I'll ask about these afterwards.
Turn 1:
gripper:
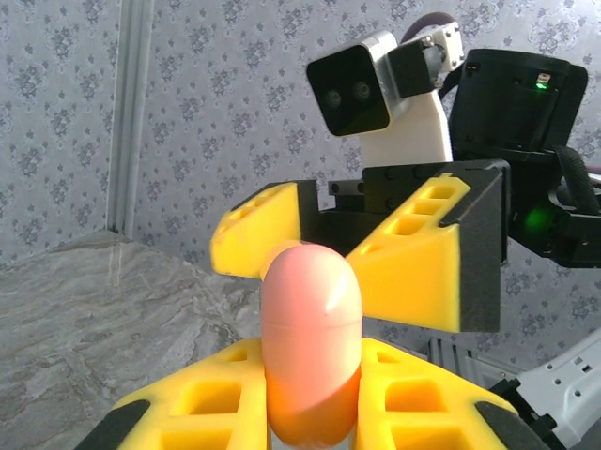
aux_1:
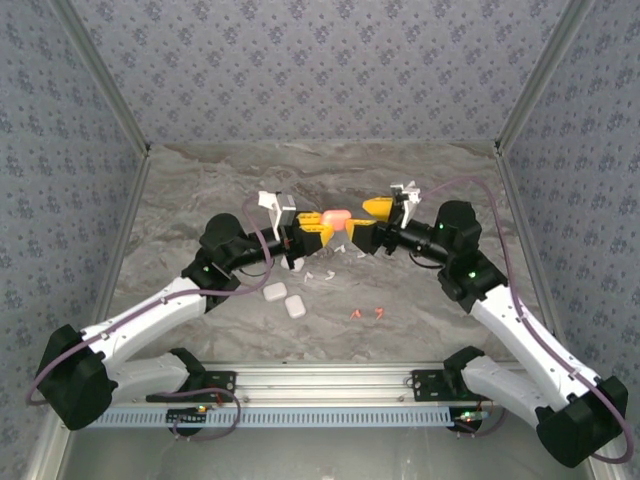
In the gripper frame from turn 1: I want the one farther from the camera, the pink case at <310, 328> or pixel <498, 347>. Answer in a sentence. Pixel <498, 347> is the more distant one.
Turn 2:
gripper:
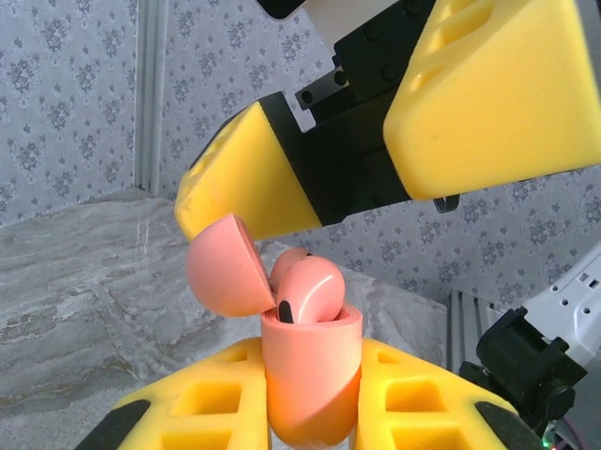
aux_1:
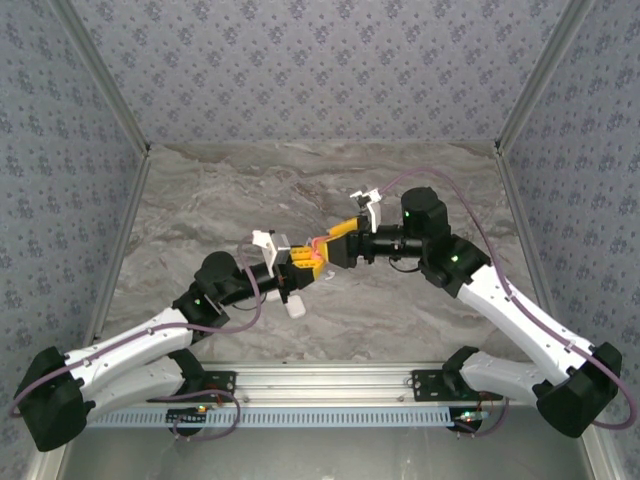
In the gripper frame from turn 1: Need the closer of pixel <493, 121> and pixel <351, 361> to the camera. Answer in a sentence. It's pixel <351, 361>.
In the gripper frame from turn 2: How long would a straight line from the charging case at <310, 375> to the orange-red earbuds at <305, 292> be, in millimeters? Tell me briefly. Around 15 mm, point to point.
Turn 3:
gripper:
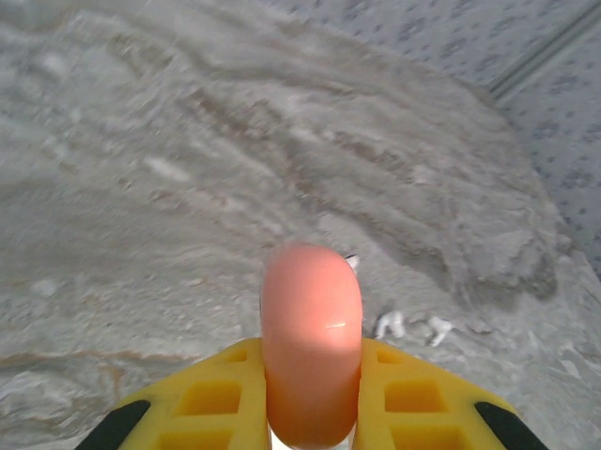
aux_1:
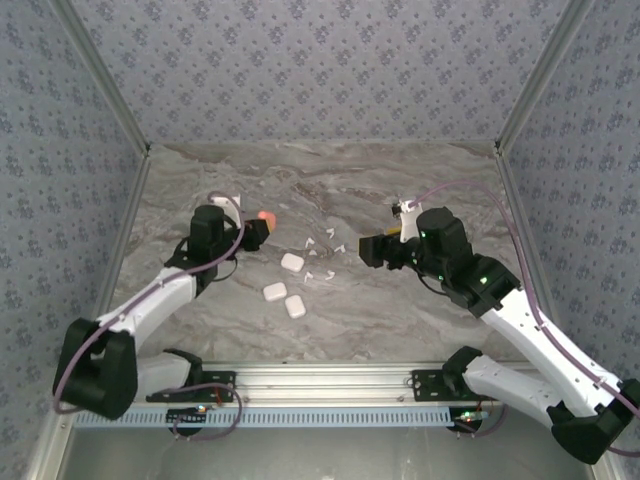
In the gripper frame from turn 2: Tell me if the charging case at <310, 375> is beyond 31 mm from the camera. Yes.
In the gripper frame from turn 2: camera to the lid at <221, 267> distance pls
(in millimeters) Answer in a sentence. It's 68 mm away.
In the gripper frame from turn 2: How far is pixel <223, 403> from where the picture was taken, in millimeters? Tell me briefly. Somewhere near 70 mm.
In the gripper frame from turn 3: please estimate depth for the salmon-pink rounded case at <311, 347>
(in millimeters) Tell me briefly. Depth: 69 mm.
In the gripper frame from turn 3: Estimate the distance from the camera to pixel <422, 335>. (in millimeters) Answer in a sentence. It's 337 mm away.
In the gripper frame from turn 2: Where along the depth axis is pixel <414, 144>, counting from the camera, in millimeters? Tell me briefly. Somewhere near 60 mm.
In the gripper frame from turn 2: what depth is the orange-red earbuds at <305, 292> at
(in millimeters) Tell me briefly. About 73 mm from the camera.
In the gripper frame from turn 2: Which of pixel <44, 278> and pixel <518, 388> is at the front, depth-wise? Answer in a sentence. The nearer one is pixel <518, 388>.
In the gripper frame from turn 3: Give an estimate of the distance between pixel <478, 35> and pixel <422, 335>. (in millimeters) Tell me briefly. Around 566 mm, point to point.
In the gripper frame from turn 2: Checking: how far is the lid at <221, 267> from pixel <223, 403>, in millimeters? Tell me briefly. Roughly 26 mm in a straight line.
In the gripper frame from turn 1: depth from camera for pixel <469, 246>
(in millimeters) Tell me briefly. About 115 mm from the camera.
